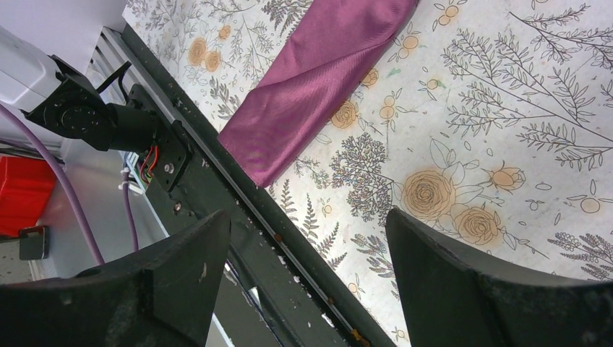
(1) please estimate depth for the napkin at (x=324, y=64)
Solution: Around 281 millimetres.
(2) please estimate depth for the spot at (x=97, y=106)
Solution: Around 366 millimetres.
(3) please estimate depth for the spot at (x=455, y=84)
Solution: Around 239 millimetres.
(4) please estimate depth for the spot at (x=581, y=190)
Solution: Around 194 millimetres.
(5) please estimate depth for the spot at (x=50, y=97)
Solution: Around 329 millimetres.
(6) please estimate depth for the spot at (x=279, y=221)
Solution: Around 334 millimetres.
